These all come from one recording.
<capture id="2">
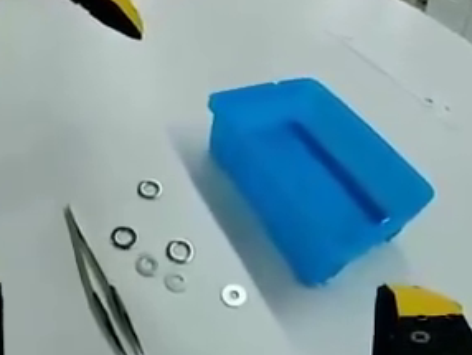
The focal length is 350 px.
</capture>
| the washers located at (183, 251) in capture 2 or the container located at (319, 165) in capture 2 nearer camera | the washers |
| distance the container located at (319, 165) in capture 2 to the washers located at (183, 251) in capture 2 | 154 millimetres |
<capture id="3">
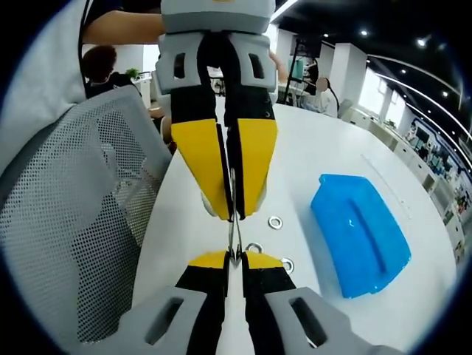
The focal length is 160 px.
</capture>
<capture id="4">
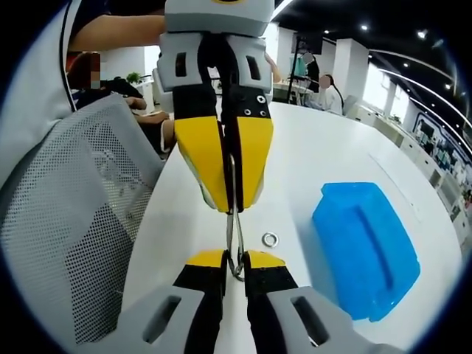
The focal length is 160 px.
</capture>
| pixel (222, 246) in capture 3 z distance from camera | 160 millimetres |
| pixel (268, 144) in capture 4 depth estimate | 79 millimetres |
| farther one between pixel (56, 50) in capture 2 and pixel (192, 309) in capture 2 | pixel (56, 50) in capture 2 |
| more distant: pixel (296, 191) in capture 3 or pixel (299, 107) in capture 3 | pixel (299, 107) in capture 3 |
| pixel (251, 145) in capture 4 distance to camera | 76 millimetres |
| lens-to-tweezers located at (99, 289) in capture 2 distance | 203 millimetres |
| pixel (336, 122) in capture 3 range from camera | 693 millimetres |
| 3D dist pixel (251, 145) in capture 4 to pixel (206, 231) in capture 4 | 127 millimetres |
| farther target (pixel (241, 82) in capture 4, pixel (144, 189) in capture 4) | pixel (144, 189) in capture 4 |
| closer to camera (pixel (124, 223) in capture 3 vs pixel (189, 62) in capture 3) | pixel (189, 62) in capture 3 |
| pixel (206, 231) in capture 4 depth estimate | 169 millimetres |
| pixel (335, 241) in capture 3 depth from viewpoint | 154 millimetres |
